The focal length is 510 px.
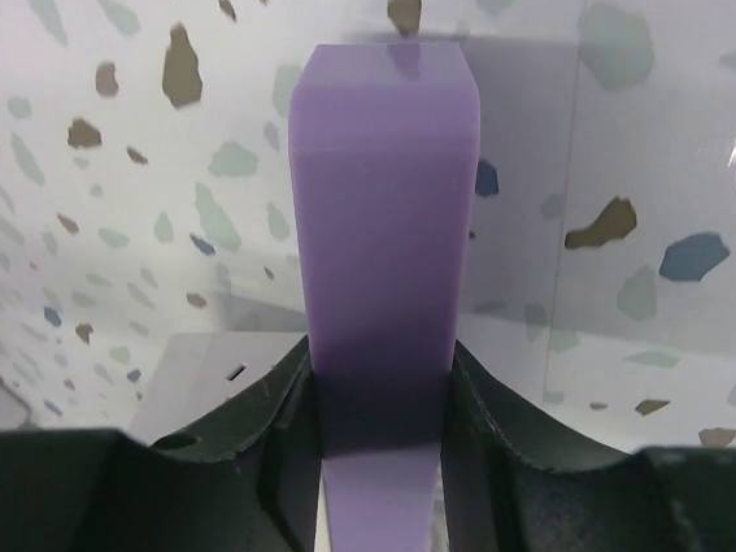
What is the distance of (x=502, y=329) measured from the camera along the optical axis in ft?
0.512

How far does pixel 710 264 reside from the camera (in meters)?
0.119

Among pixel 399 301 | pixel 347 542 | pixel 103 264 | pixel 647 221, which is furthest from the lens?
pixel 103 264

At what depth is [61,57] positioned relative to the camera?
170 mm

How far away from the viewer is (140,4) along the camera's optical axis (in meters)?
0.146

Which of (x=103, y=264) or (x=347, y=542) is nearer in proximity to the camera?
(x=347, y=542)

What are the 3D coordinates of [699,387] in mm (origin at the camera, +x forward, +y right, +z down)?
(139, 93, 31)

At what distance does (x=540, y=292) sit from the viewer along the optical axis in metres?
0.143

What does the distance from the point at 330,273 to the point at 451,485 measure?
0.057 m

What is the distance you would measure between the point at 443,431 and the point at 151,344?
0.585 ft

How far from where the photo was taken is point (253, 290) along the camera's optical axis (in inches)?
7.68

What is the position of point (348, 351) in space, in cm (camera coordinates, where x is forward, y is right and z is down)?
(10.7, -0.4, 1.6)

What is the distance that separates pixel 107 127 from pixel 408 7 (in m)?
0.118

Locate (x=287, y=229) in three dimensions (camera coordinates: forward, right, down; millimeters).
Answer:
(170, -26, -15)

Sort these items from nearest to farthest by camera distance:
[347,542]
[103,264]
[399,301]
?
[399,301]
[347,542]
[103,264]

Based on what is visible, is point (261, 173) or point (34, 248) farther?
point (34, 248)

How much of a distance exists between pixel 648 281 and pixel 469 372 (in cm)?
5.7

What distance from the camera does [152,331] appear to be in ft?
0.795

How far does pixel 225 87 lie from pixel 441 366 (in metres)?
0.102

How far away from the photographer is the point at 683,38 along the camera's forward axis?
0.321 ft

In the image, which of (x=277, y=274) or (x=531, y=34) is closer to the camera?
(x=531, y=34)

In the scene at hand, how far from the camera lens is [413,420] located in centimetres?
11.9

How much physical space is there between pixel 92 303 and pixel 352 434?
184mm
